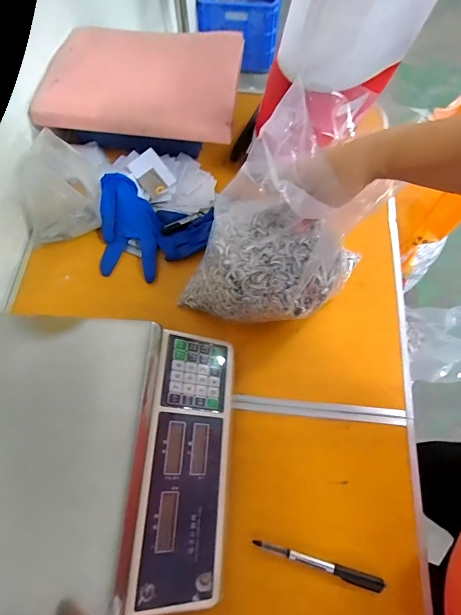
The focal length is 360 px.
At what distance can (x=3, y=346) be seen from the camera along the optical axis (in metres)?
0.398

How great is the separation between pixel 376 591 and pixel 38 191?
0.699m

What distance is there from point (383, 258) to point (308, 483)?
0.358 meters

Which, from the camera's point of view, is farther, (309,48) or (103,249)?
(103,249)

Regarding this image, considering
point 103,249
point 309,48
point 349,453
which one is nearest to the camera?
point 309,48

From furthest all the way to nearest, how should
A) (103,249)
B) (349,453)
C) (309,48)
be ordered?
(103,249), (349,453), (309,48)

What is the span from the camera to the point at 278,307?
440 mm

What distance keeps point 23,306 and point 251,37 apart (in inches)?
66.33

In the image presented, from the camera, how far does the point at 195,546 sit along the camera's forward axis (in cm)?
38.9

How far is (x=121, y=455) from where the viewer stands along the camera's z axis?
0.379m

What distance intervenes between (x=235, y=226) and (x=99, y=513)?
35.4 centimetres

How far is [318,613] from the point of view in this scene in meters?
0.407

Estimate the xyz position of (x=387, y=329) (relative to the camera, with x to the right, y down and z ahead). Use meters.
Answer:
(0.233, 0.033, 0.529)

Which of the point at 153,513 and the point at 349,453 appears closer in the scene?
the point at 153,513

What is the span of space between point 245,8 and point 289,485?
183.4 centimetres

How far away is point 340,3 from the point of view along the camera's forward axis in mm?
347

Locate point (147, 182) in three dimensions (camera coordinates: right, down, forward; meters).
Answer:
(-0.140, -0.209, 0.598)

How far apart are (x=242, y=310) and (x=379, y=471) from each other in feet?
0.891

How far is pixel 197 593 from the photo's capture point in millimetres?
378

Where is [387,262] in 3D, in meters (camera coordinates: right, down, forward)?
(0.253, -0.073, 0.575)

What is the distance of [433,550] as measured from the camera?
1.980 ft

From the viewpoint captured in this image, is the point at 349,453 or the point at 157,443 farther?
the point at 349,453

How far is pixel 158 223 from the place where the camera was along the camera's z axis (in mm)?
587
